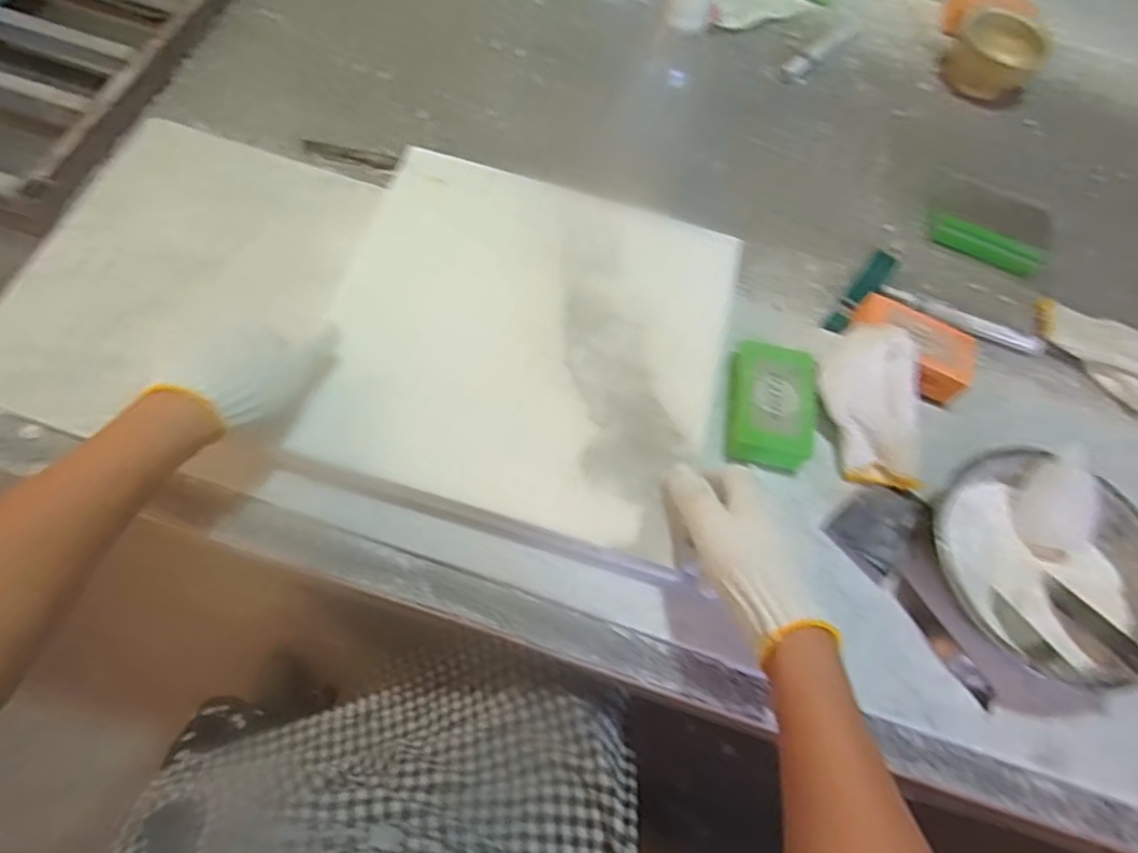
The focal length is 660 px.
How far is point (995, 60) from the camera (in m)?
0.699
